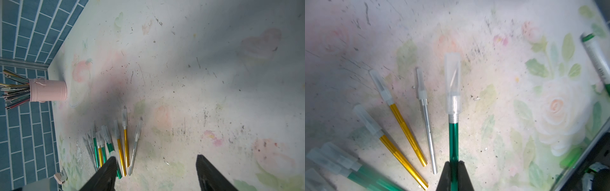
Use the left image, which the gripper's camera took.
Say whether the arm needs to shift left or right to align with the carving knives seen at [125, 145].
Left, I think.

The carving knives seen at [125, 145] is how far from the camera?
Close to 11.0 inches.

